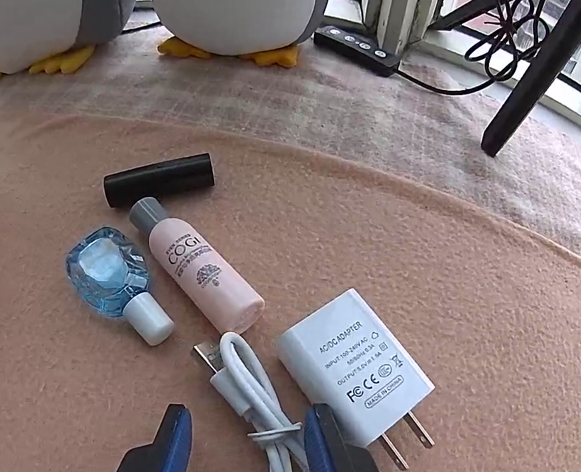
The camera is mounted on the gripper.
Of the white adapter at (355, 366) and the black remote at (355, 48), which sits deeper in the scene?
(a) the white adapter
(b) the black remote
(b) the black remote

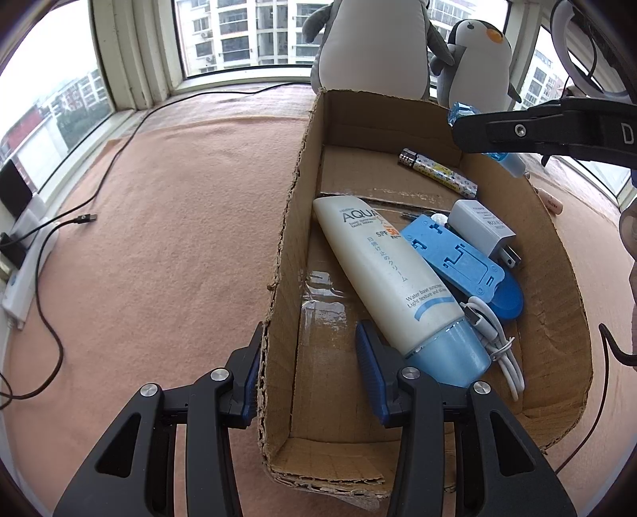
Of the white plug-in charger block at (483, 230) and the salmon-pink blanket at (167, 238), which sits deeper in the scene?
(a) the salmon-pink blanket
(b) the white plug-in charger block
(a) the salmon-pink blanket

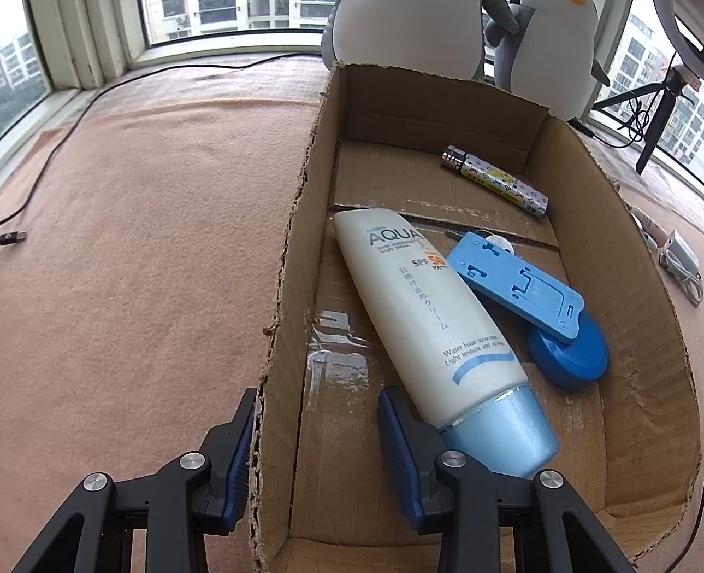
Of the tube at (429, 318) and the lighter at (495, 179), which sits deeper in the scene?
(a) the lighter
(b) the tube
(a) the lighter

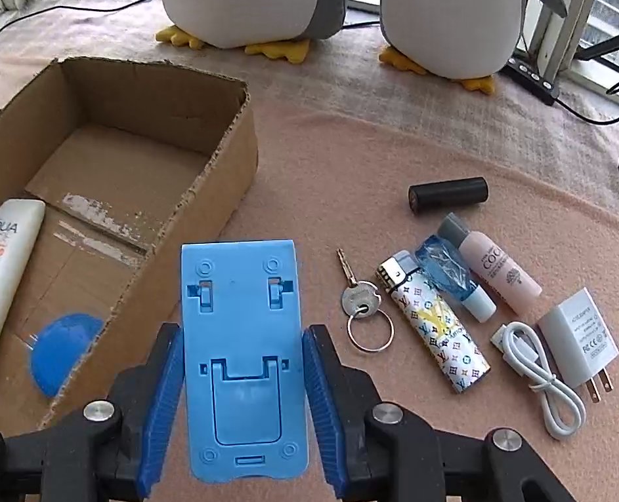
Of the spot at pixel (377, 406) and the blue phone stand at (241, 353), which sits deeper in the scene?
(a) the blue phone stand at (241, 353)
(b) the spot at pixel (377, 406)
(a) the blue phone stand at (241, 353)

